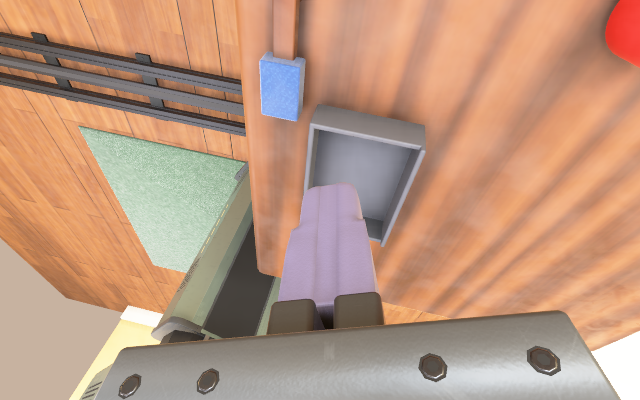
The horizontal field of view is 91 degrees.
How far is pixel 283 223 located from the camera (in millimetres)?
433

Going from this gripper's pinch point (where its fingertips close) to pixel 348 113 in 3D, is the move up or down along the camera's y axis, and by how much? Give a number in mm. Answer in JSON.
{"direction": "up", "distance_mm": 86}

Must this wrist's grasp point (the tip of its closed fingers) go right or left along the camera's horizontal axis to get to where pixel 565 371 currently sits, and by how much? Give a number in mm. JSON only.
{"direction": "right", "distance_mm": 32}

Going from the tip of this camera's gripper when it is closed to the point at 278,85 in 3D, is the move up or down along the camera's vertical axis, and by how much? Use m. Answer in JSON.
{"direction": "up", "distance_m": 0.103}

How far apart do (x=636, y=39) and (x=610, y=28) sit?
0.025m

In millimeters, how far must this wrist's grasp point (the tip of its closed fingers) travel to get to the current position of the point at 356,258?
45

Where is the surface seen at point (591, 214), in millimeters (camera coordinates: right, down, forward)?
(273, 15, 318)

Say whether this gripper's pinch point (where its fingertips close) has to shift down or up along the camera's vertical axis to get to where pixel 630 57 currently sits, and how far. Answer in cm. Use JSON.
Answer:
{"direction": "up", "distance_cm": 9.6}

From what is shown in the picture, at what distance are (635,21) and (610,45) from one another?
0.027 m

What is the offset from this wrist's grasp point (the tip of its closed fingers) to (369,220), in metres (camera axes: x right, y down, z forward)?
(0.052, 0.016, 0.248)

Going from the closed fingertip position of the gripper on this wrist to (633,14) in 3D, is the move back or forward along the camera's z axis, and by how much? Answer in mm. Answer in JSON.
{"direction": "forward", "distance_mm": 54}

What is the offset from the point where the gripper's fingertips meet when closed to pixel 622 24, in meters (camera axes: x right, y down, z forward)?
(0.176, -0.115, 0.061)

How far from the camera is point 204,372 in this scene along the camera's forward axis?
64mm

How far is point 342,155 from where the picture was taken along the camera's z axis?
32.3 cm

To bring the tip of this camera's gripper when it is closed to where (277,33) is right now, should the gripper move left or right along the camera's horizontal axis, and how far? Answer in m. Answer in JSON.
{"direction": "left", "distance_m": 0.040}

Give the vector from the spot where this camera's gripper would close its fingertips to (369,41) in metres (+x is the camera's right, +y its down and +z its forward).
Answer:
(0.031, -0.131, 0.114)

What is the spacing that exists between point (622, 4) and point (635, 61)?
36 mm

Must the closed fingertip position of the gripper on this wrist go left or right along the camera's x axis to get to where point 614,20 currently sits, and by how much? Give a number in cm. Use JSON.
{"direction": "right", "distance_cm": 17.7}

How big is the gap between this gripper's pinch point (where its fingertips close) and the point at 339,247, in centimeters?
4.0

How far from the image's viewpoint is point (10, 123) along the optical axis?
1.706m
